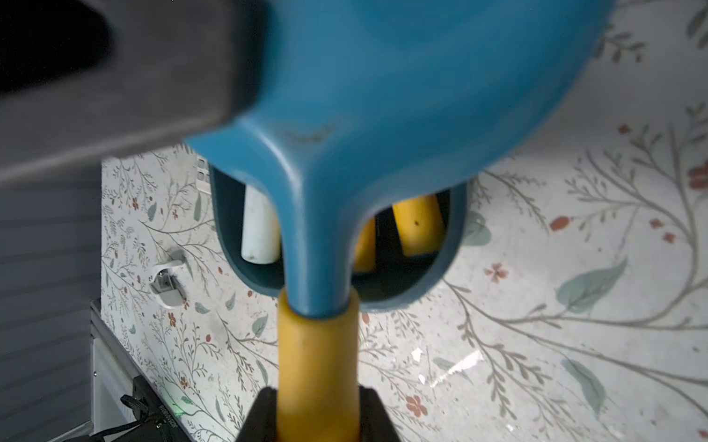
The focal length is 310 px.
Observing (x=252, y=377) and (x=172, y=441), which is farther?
(x=172, y=441)

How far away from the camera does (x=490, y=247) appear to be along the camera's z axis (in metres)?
0.185

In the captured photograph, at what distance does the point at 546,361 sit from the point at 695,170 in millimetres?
101

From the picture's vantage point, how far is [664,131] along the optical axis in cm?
14.8

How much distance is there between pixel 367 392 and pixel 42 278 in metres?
0.662

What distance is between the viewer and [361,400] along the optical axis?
0.084 m

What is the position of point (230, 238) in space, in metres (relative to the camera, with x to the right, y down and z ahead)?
(-0.085, 0.011, 0.206)

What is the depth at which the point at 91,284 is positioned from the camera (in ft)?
1.801

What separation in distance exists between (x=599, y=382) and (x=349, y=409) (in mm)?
160

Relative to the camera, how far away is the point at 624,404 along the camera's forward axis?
0.162 meters

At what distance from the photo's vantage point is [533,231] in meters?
0.174

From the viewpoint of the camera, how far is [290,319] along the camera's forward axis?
0.202 feet

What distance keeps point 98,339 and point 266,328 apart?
487 mm

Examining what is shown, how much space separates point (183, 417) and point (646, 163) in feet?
1.663

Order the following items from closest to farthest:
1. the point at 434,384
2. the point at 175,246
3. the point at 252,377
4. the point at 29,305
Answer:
the point at 434,384
the point at 252,377
the point at 175,246
the point at 29,305

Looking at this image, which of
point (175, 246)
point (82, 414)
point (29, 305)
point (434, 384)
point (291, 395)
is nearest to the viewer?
point (291, 395)

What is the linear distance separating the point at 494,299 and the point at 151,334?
1.494 feet

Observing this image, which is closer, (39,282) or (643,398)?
(643,398)

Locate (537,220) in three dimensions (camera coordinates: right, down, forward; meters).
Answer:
(0.093, 0.000, 0.173)

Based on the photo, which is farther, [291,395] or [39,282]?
[39,282]

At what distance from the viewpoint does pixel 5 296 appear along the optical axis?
17.41 inches

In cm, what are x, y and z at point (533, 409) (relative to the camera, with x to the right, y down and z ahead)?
(9.6, 9.6, 18.1)

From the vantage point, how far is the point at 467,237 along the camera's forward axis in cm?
19.1
